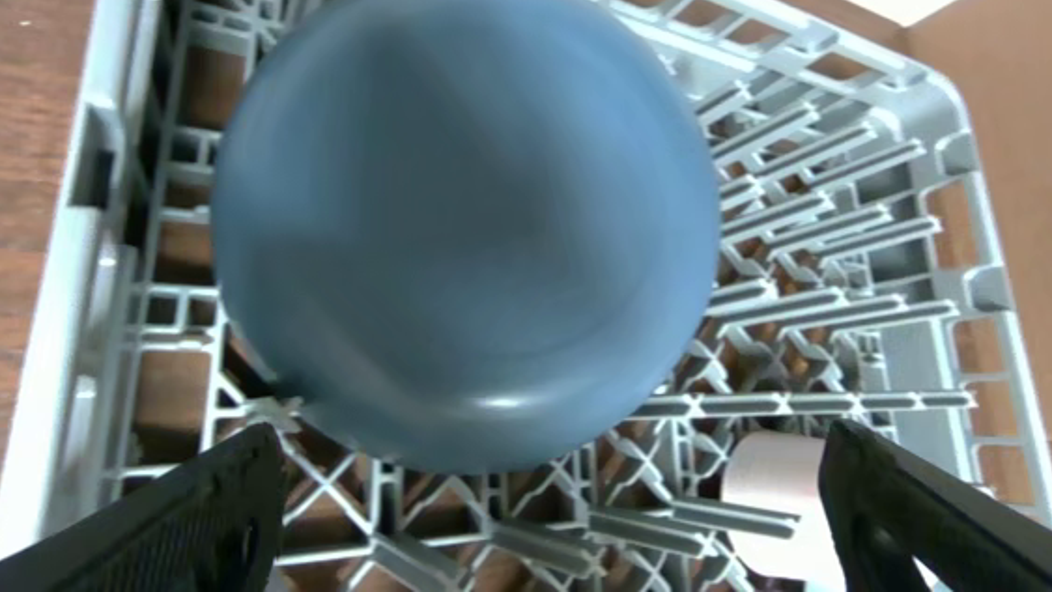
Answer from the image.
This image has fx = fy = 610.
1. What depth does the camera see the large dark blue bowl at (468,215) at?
199 millimetres
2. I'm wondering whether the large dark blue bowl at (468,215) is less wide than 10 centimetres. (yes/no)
no
